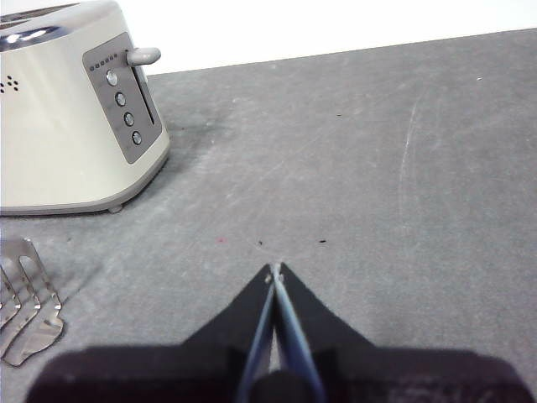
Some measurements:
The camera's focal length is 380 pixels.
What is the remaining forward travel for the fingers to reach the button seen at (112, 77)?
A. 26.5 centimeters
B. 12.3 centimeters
A. 26.5 centimeters
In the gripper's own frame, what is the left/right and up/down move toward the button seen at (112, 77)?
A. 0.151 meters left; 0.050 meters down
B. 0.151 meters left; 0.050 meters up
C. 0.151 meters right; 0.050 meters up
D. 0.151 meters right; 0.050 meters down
B. 0.151 meters left; 0.050 meters up
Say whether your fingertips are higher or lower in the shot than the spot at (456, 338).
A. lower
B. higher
B. higher
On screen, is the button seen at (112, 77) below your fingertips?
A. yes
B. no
B. no
